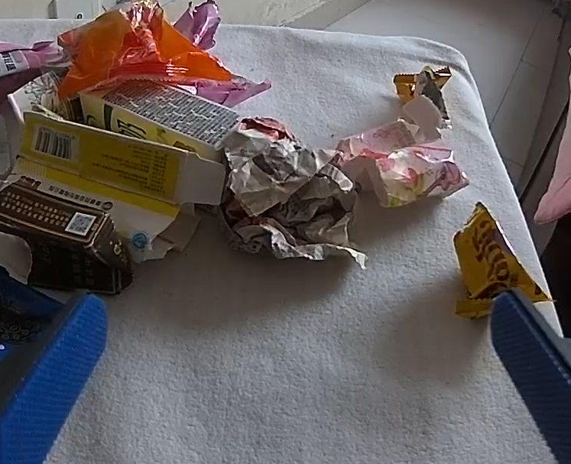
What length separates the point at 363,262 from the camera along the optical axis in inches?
10.22

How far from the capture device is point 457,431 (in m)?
0.209

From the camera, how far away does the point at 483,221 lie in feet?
0.813

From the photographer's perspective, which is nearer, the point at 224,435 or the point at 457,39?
the point at 224,435

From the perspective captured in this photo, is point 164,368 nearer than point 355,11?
Yes

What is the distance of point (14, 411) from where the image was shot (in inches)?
2.70

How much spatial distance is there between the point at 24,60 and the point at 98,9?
17.43 inches

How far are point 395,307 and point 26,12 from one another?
65.3cm

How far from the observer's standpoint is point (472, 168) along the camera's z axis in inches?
13.15

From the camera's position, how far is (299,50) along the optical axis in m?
0.412

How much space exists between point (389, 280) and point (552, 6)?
223.1cm

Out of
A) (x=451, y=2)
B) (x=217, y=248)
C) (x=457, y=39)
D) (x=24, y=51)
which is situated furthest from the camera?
(x=451, y=2)

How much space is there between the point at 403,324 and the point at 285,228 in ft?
0.275

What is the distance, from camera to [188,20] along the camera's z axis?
354 mm

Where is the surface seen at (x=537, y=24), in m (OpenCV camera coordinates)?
(1.074, -0.843, 1.640)

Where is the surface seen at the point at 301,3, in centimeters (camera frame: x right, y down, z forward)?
(4.3, -63.4, 120.2)

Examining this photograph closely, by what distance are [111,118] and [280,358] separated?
173 millimetres

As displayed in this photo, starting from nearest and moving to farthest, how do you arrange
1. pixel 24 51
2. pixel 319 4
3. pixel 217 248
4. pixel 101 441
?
pixel 101 441 → pixel 217 248 → pixel 24 51 → pixel 319 4

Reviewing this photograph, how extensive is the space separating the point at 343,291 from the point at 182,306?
0.088m

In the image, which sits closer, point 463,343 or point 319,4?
point 463,343

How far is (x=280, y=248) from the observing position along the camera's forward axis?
23.6 centimetres

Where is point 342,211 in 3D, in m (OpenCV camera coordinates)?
(0.032, -0.012, 0.265)

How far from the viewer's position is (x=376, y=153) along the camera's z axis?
0.300m
